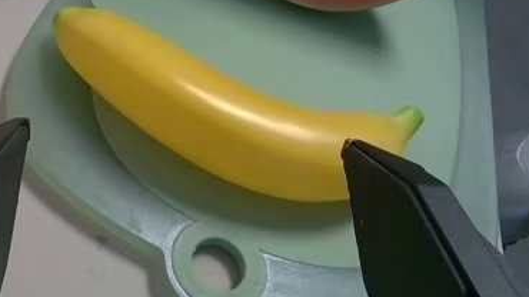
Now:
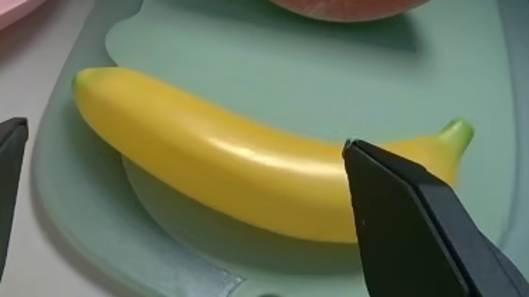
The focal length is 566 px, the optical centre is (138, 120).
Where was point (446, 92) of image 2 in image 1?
[402, 86]
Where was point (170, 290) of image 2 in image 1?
[124, 220]
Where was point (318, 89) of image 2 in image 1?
[286, 64]
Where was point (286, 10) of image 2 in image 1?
out of view
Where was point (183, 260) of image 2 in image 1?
[140, 195]
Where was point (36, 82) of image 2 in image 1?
[17, 15]
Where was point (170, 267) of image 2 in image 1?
[127, 200]
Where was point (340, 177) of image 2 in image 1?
[299, 134]
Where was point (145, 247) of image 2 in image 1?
[104, 179]
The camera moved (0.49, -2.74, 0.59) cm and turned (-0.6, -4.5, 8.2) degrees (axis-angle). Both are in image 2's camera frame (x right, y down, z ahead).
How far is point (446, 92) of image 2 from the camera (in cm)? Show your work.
In image 1: (402, 86)
Lens distortion: small
Without the rotation = (402, 86) rotated by (0.6, 4.5, -8.2) degrees = (450, 36)
Shift in y = 36 - 92 = -56 px
Pixels from centre = 36 - 120 = -84 px
Depth = (focal length · move down - pixels from centre · move ahead) / shift = (566 · (-2.74) - (-84) · 0.59) / (-56) = (-1550.84 - (-49.56)) / (-56) = -1501.28 / (-56) = 26.8 cm
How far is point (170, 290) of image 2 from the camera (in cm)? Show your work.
In image 1: (124, 220)
Lens distortion: small
Without the rotation = (124, 220) rotated by (0.6, 4.5, -8.2) degrees = (182, 212)
Shift in y = 212 - 290 = -78 px
Pixels from centre = 212 - 120 = 92 px
Depth = (focal length · move down - pixels from centre · move ahead) / shift = (566 · (-2.74) - 92 · 0.59) / (-78) = (-1550.84 - 54.28) / (-78) = -1605.12 / (-78) = 20.6 cm
